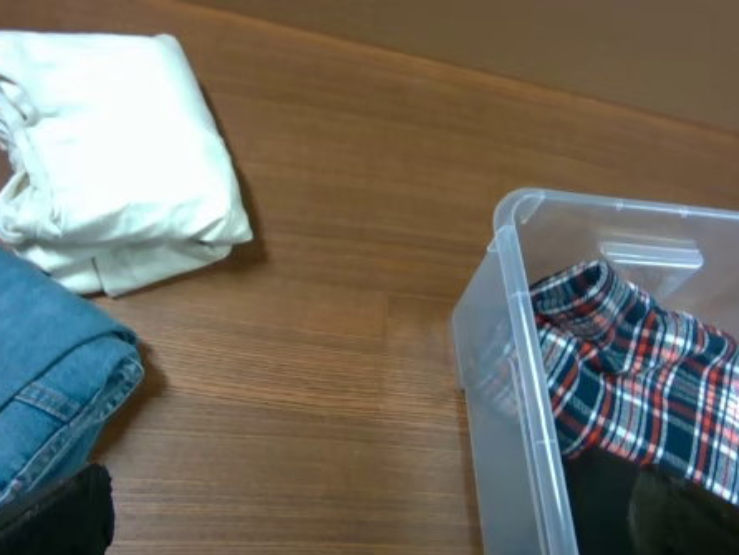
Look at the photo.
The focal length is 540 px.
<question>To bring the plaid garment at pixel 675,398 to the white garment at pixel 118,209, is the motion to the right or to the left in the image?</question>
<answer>Left.</answer>
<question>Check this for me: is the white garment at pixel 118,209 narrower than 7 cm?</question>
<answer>No.</answer>
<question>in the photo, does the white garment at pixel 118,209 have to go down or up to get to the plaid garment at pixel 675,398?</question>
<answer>Down.</answer>
